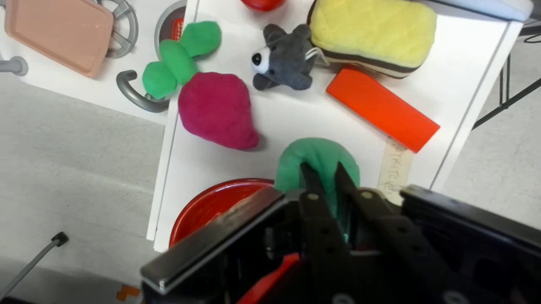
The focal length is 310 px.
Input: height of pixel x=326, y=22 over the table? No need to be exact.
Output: 46 mm
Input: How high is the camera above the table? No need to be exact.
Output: 275 mm
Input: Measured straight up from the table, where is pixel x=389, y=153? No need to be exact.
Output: 0 mm
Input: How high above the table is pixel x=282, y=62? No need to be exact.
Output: 52 mm
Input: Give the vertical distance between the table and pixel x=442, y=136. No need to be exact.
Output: 0 mm
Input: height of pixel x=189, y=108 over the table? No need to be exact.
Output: 39 mm
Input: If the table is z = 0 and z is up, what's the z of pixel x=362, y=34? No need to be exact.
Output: 49 mm
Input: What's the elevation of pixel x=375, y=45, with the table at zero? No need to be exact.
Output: 48 mm
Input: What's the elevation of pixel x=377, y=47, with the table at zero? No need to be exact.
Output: 48 mm
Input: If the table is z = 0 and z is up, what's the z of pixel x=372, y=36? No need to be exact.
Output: 49 mm
